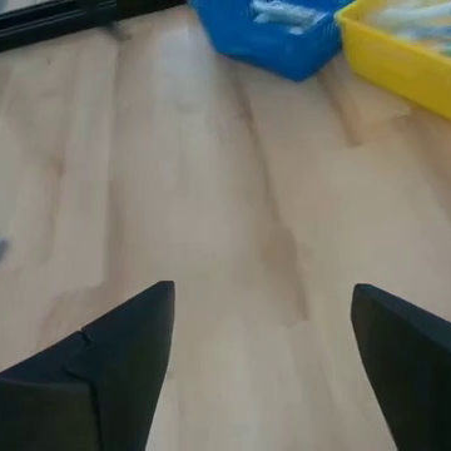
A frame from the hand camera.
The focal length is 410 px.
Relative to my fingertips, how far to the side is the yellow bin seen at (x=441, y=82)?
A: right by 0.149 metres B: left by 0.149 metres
A
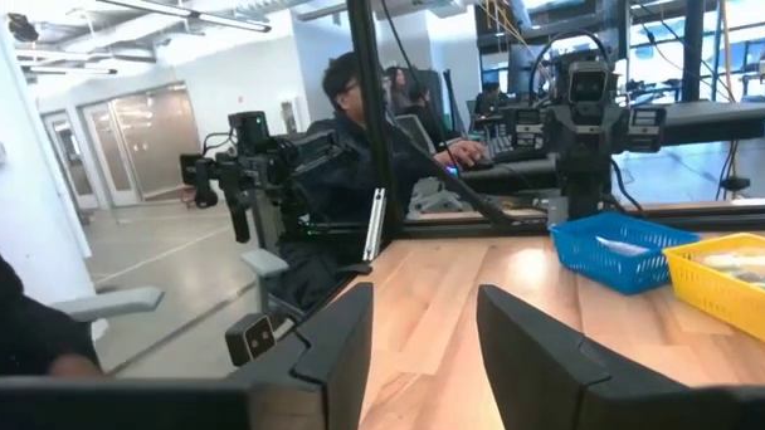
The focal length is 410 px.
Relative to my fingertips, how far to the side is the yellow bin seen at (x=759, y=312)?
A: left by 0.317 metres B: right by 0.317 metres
B
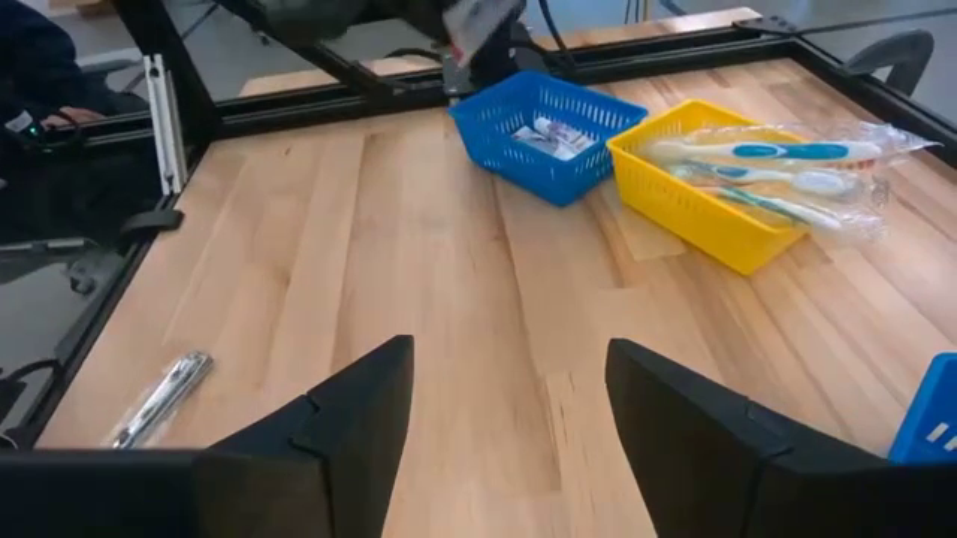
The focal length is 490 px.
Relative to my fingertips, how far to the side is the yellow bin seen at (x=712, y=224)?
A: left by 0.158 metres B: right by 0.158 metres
B
